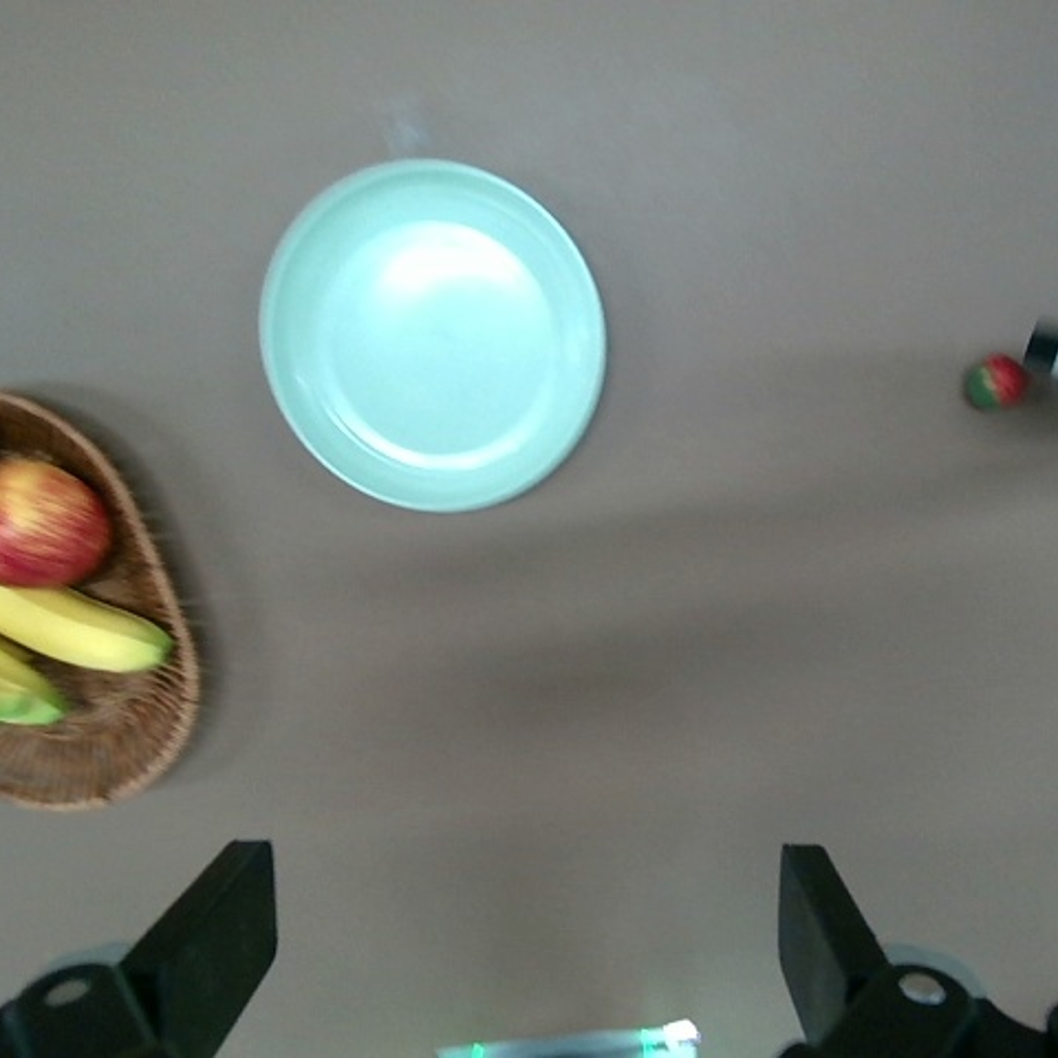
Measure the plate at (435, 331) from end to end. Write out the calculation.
True size ≈ 20.6 cm
Opposite edges: (305, 208), (560, 463)
Size in pixels = √((560 − 305)² + (463 − 208)²) = 361 px
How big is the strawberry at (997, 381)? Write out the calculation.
True size ≈ 4.0 cm
Opposite edges: (964, 381), (1030, 381)
Size in pixels = 1030 − 964 = 66 px
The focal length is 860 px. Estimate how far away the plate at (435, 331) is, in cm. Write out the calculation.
Distance from the camera = focal length × true size / size in pixels = 860 × 20.6 / 361 = 49.1 cm
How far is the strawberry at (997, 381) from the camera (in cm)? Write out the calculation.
Distance from the camera = focal length × true size / size in pixels = 860 × 4.0 / 66 = 52.1 cm
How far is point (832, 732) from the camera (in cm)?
58.6
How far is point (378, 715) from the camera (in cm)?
58.0
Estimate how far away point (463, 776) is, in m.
0.59
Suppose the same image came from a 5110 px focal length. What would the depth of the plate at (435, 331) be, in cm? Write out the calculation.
Distance from the camera = focal length × true size / size in pixels = 5110 × 20.6 / 361 = 291.6 cm
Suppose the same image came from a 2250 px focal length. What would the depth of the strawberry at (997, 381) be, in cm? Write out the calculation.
Distance from the camera = focal length × true size / size in pixels = 2250 × 4.0 / 66 = 136.4 cm
